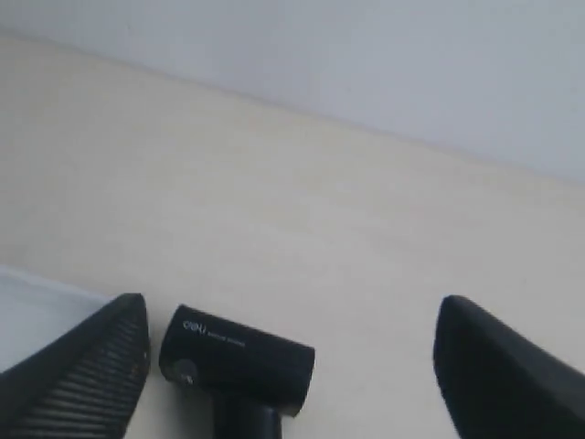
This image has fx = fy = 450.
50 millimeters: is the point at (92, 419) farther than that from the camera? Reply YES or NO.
YES
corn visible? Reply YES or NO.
NO
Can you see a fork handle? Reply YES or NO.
NO
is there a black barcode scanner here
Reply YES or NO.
YES
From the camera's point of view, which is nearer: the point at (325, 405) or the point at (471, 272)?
the point at (325, 405)
